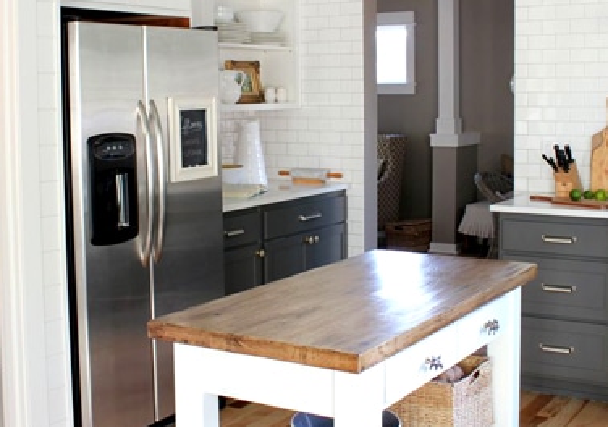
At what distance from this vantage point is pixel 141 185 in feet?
13.6

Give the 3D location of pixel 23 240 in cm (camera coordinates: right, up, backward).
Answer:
(-107, -10, -378)

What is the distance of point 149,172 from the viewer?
418 centimetres

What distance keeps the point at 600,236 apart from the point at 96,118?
7.98 ft

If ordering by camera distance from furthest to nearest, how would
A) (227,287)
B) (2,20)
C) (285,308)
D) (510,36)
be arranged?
(510,36)
(227,287)
(2,20)
(285,308)

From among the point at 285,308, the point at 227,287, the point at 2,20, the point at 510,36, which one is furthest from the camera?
the point at 510,36

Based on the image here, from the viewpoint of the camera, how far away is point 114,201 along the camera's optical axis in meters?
4.05

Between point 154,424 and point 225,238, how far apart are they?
95 centimetres

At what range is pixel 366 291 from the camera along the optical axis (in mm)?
2774

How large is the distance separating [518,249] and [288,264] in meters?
1.21

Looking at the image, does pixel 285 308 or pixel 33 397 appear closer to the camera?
pixel 285 308

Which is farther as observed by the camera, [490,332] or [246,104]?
[246,104]

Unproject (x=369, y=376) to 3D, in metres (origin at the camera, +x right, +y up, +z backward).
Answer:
(0.15, -0.36, -2.22)

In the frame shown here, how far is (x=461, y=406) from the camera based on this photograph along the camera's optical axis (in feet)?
9.25

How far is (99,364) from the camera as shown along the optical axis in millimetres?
4080

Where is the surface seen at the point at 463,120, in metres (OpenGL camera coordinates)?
(1.51, 0.88, -9.35)

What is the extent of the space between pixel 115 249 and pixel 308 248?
161 cm

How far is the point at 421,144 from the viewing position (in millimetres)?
9650

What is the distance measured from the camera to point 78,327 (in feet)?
13.2

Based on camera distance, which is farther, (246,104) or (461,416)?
(246,104)

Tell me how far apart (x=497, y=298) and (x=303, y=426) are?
0.71 m

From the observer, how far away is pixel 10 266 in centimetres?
380

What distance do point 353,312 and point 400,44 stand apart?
24.8ft
